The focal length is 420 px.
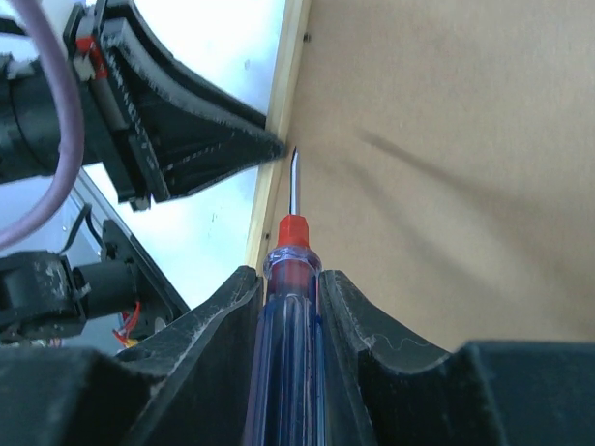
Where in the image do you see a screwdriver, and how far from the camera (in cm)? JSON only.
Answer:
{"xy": [292, 236], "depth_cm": 15.2}

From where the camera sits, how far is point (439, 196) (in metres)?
0.20

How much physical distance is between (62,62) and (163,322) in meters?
0.33

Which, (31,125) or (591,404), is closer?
(591,404)

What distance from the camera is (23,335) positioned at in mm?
398

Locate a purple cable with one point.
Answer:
(67, 101)

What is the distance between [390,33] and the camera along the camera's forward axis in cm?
21.6

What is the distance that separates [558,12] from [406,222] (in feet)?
0.36

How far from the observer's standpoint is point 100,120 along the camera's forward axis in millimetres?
207

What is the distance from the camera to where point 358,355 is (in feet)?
0.25

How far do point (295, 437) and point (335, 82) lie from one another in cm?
20.2

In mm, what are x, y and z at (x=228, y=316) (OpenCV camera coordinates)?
(-16, 22, 96)

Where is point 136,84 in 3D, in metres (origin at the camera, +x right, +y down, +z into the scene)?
(-0.080, -0.069, 0.207)

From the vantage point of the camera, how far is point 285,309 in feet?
0.40

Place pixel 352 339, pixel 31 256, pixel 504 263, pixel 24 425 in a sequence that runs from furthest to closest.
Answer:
pixel 31 256
pixel 504 263
pixel 352 339
pixel 24 425

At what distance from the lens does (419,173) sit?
0.21m

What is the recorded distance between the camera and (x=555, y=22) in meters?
0.16

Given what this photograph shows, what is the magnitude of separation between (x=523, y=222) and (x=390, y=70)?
0.332 feet

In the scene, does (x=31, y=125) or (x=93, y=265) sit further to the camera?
(x=93, y=265)
